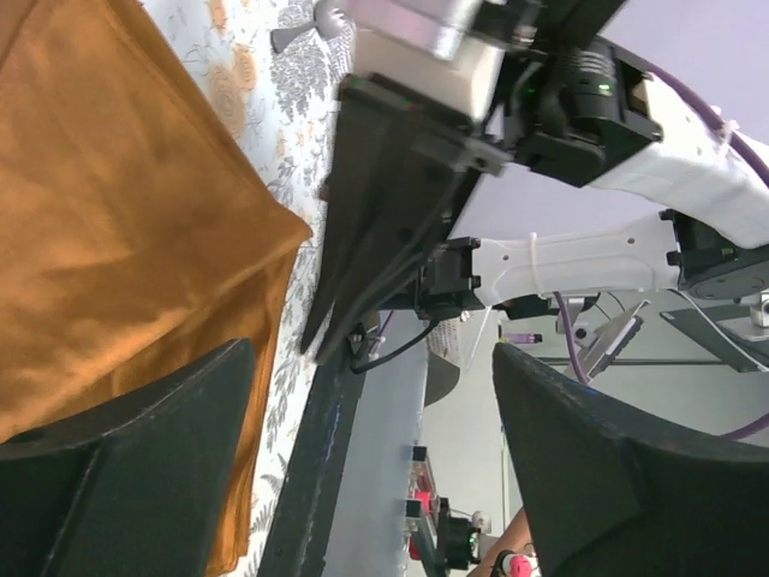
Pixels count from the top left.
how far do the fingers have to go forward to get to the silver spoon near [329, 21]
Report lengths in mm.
431 mm
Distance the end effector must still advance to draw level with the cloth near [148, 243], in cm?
8.0 cm
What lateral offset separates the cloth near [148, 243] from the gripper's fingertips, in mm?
108 mm to the left
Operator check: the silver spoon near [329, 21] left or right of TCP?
left
